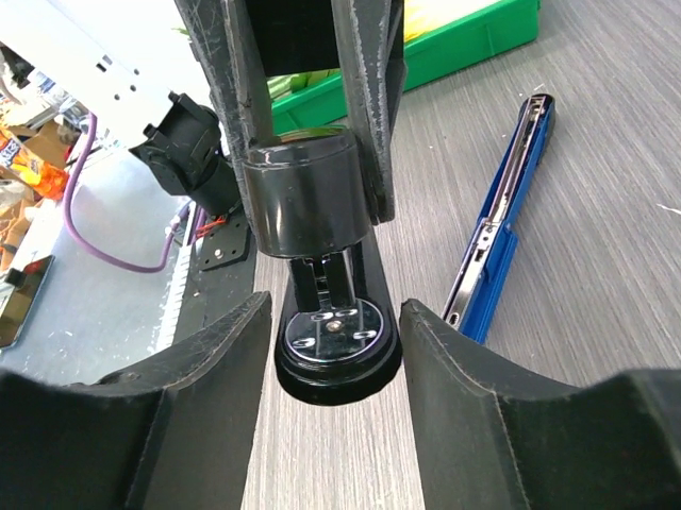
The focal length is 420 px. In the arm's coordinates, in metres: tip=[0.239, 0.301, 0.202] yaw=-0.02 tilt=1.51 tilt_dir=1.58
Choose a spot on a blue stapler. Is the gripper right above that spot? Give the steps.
Blue stapler: at (479, 286)
Spot straight below the gripper: (452, 425)
Gap right in the picture ≈ 0.039 m
Gap up in the picture ≈ 0.090 m
Picture right, in the arm's axes = (cos(yaw), sin(yaw)) = (cos(-0.02), sin(-0.02)) = (1.000, -0.020)
Picture up, in the arm's axes = (-sin(yaw), cos(yaw)) = (0.020, 1.000)
Move = gap right * picture right + gap up * picture up = 0.039 * (1.000, -0.020) + 0.090 * (0.020, 1.000) = (0.041, 0.089) m
Goal = tip + move = (0.239, 0.301) + (0.041, 0.089) = (0.280, 0.390) m
Length of the move = sqrt(0.041^2 + 0.089^2) = 0.098 m
Lined up (within 0.02 m)? 0.098 >= 0.02, so no
